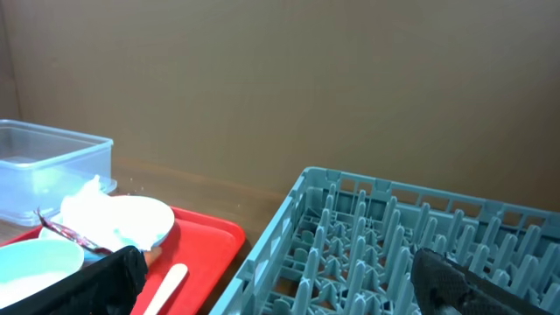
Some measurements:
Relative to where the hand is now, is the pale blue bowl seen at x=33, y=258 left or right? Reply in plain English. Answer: The lateral correction needed for the pale blue bowl seen at x=33, y=258 is to the left.
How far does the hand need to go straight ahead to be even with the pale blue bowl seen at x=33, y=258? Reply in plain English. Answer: In the pointing direction, the distance still to close between the jaws and the pale blue bowl seen at x=33, y=258 is 0.188 metres.
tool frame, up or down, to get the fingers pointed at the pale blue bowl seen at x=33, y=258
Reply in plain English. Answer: In the tool frame, the vertical direction toward the pale blue bowl seen at x=33, y=258 is down.
